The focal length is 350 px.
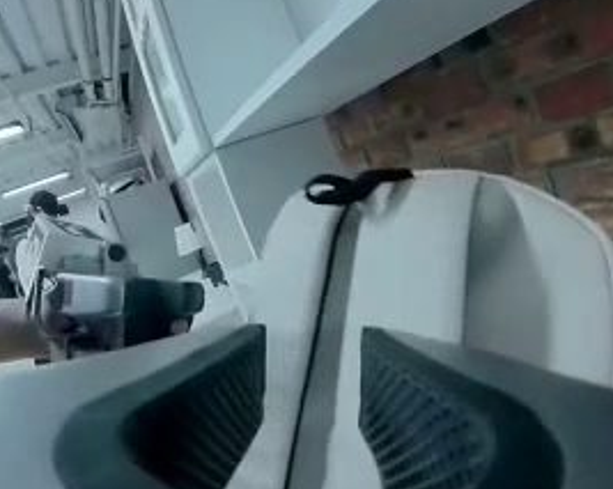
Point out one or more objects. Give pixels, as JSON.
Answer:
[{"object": "backpack", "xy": [529, 244]}]

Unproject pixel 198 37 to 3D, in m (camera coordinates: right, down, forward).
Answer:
(-0.187, -0.339, 0.501)

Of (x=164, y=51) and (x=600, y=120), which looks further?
(x=164, y=51)

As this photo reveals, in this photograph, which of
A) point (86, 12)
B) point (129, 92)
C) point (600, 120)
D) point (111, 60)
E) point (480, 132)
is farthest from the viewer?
point (129, 92)

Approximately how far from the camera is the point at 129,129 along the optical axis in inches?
132.34

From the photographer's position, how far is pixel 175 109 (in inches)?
25.50

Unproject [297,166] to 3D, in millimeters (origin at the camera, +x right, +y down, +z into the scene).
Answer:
(-17, -136, 598)

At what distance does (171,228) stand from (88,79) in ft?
4.787

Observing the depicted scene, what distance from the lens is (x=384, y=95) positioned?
1.870ft

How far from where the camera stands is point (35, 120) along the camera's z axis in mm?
2830

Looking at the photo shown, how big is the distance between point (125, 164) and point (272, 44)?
3.364m

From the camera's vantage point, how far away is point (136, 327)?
0.874 ft

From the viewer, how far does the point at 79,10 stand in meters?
1.518

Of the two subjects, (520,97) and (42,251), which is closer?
(42,251)

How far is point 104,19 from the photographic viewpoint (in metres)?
1.731

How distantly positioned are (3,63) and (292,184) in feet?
10.834

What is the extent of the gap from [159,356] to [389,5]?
0.706 feet

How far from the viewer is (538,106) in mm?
368
